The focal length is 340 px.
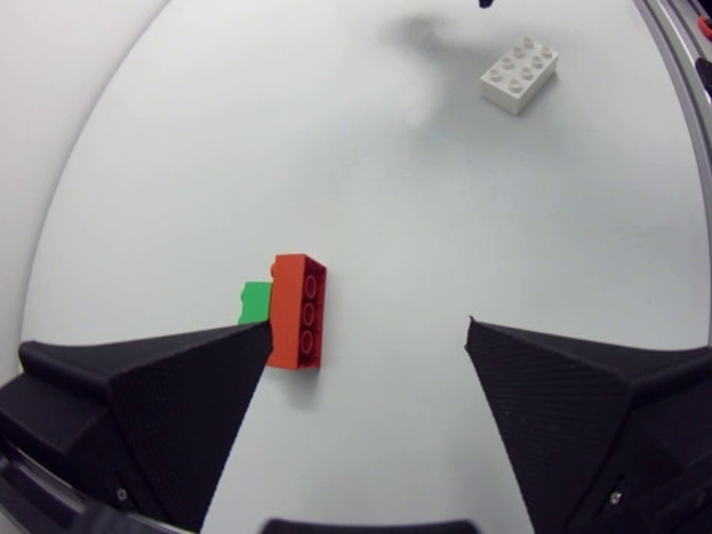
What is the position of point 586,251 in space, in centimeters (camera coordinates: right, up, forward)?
(13.3, 0.7, 16.2)

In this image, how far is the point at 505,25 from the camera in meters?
0.214

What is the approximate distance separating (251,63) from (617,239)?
1.201 feet

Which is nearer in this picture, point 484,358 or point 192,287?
point 484,358

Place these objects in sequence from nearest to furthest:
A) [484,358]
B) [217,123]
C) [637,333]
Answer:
[484,358] → [637,333] → [217,123]

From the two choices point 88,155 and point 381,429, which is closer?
point 381,429

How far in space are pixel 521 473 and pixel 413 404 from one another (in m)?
0.105

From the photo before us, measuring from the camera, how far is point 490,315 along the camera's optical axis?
0.174 meters

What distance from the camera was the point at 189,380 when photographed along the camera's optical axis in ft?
0.219

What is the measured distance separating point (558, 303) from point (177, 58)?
53.9cm

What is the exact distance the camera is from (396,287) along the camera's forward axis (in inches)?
7.66

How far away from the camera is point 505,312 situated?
0.563 ft

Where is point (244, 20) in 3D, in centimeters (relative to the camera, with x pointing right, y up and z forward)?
(-15.3, 32.2, 34.1)

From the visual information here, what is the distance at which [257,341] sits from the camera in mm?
105

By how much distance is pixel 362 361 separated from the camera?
19.1 centimetres

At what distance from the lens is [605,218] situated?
0.161m

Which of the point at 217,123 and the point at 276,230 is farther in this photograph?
the point at 217,123

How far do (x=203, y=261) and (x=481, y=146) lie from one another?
0.220 meters

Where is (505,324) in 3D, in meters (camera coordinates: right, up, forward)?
(0.081, -0.032, 0.170)

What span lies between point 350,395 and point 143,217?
0.268m

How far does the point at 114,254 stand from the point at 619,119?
1.563ft

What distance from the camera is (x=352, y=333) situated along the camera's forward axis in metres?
0.197

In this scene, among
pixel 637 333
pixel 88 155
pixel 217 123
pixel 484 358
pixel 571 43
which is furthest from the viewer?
pixel 88 155
